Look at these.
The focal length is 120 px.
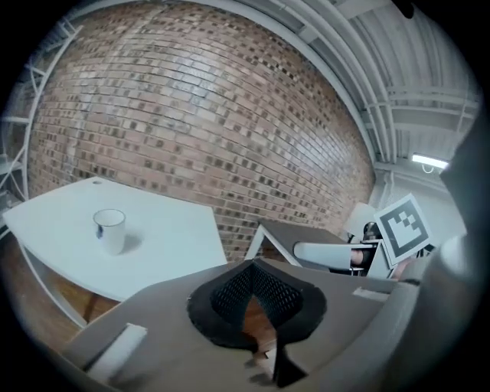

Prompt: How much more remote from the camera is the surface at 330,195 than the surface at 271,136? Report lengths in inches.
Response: The surface at 330,195 is 19.5 inches farther back.

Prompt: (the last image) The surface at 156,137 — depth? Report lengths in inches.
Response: That's 19.7 inches.

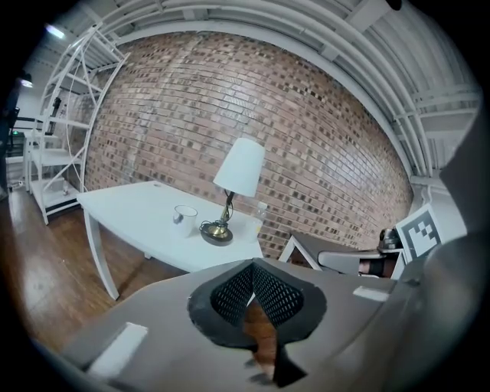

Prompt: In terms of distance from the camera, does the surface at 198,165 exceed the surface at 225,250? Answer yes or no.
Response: yes

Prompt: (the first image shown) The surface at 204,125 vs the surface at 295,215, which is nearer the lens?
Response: The surface at 204,125 is closest.

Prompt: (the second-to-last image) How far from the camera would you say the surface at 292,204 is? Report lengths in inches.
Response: Close to 39.9 inches.

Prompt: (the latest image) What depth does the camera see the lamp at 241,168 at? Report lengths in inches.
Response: It's roughly 13.6 inches from the lens.

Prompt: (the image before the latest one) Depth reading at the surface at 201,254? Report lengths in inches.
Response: About 12.9 inches.

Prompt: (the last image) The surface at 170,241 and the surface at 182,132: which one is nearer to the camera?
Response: That's the surface at 170,241.

